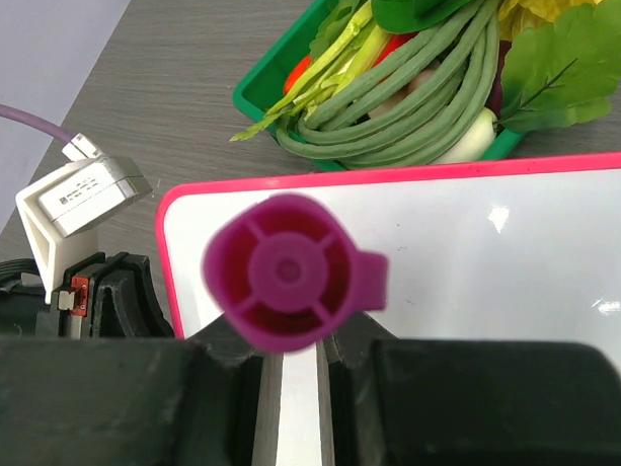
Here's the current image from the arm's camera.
Input: What's the distance to the point at x=396, y=23 from the camera position?
Output: ~0.287 metres
Input: What depth would a depth sensor at the camera report for the point at x=128, y=36?
Output: ~0.600 metres
Input: distance camera the point at x=457, y=364
Output: ~0.033 metres
Input: Can you tell how far the point at x=303, y=148 is from the camera?
Output: ~0.298 metres
Input: How far away from the viewer does the point at x=301, y=179 sit?
Output: ~0.196 metres
Input: Please report the distance between the lens and the point at x=355, y=74.
Output: ~0.319 metres
